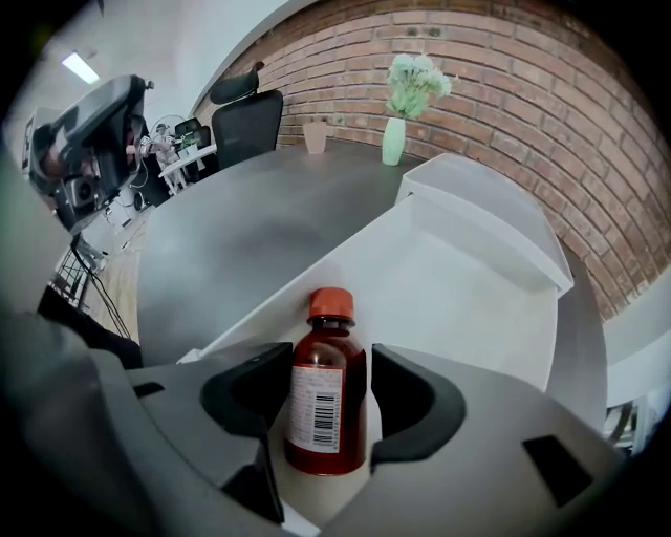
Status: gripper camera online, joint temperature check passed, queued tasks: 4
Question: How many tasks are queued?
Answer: 4 tasks

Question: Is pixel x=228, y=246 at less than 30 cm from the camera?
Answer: Yes.

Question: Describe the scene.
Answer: A gripper with black fingers is positioned around a small bottle with a label, next to a white open box on a grey table. A vase of flowers and a cup-like container stand near a brick wall. Office chairs and other equipment are visible in the background on the left.

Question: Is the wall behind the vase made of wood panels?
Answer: No, the wall behind the vase is brick.

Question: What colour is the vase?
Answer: The vase is pale green.

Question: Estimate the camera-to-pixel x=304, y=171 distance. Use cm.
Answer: The depth is 36.9 cm.

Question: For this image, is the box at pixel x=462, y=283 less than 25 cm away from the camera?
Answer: Yes.

